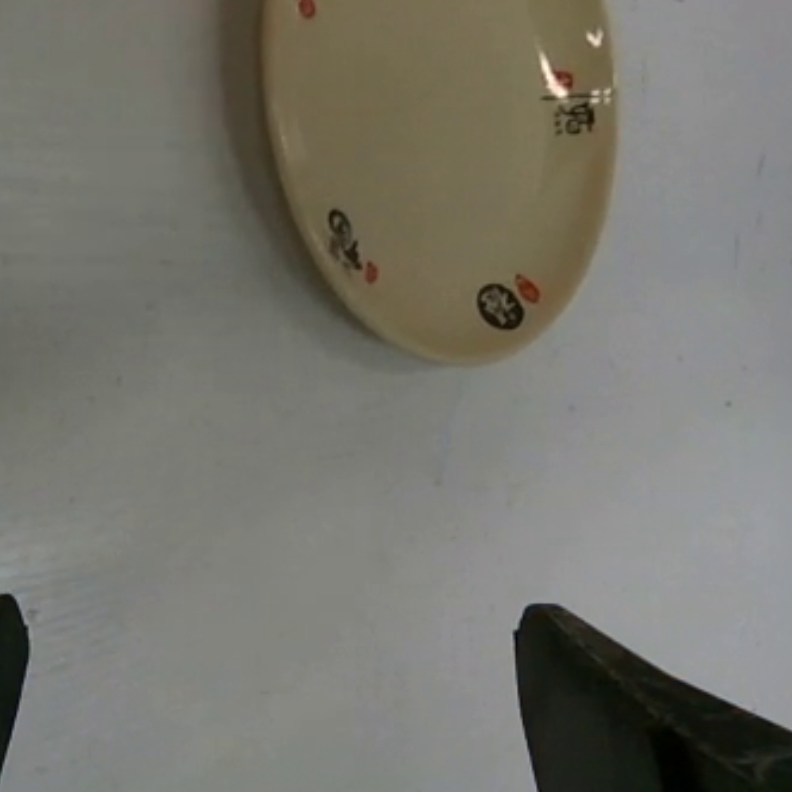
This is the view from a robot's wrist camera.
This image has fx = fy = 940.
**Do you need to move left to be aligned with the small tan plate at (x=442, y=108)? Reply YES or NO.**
NO.

